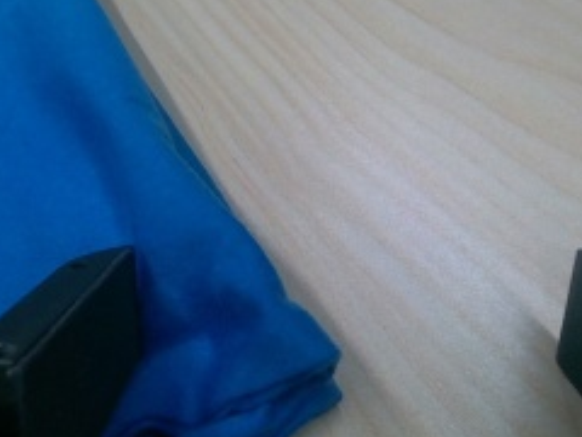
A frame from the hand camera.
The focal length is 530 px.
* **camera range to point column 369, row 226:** 4.7 inches
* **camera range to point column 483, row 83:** 5.5 inches
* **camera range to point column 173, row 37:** 6.4 inches
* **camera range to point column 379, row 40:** 6.0 inches
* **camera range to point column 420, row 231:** 4.6 inches
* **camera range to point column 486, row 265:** 4.4 inches
